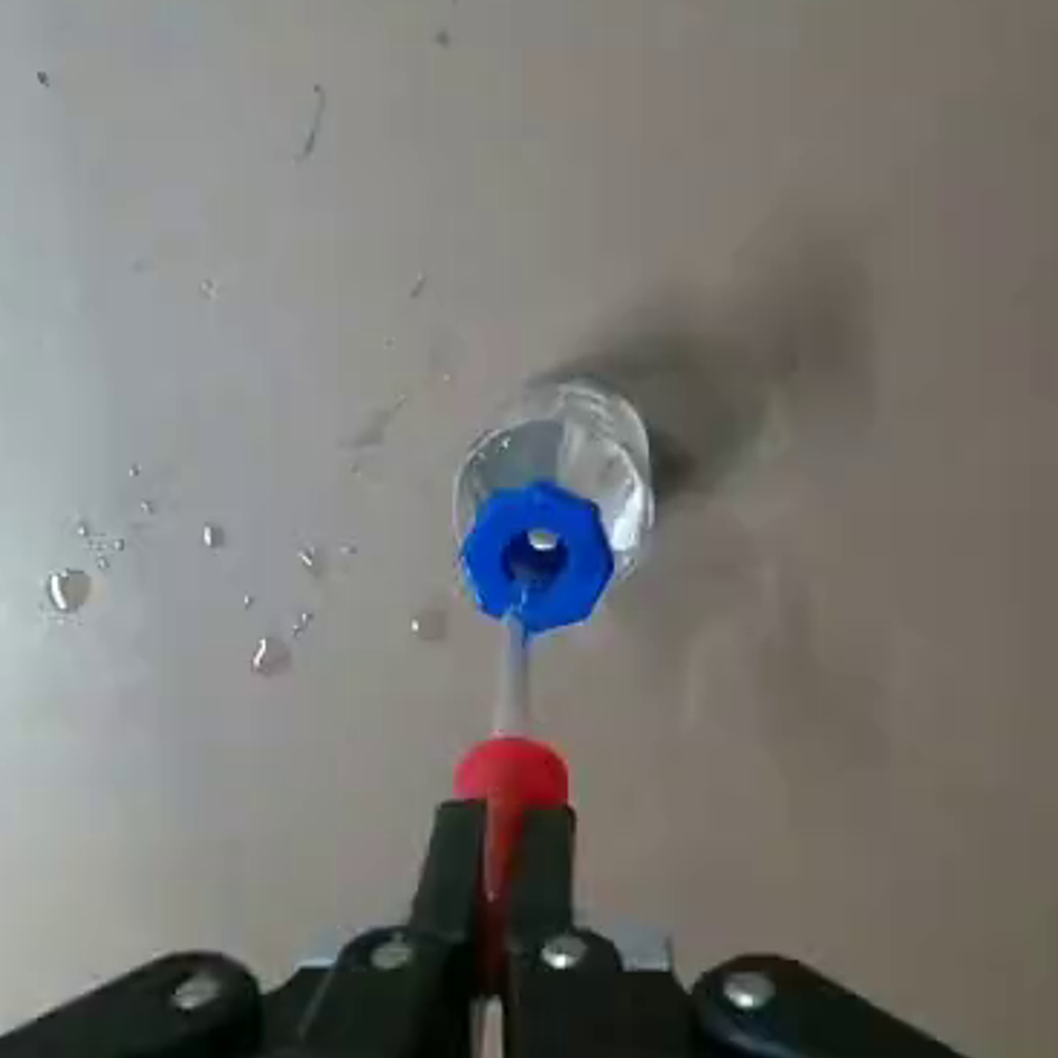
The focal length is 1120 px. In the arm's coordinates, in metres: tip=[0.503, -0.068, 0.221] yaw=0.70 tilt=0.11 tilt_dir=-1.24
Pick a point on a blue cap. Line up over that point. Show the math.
Blue cap: at (557, 580)
Going straight down, the gripper lands at: (555, 596)
Gap right in the picture: about 0.001 m
Gap up in the picture: about 0.003 m
Picture right, in the arm's axes = (cos(yaw), sin(yaw)) = (cos(0.70), sin(0.70)) = (0.765, 0.644)
Picture up, in the arm's axes = (-sin(yaw), cos(yaw)) = (-0.644, 0.765)
Move = gap right * picture right + gap up * picture up = 0.001 * (0.765, 0.644) + 0.003 * (-0.644, 0.765) = (-0.001, 0.003) m
Goal = tip + move = (0.503, -0.068) + (-0.001, 0.003) = (0.502, -0.065) m
Distance to move = sqrt((-0.001)^2 + 0.003^2) = 0.003 m
Lined up to begin with (within 0.02 m)? 0.003 < 0.02, so yes
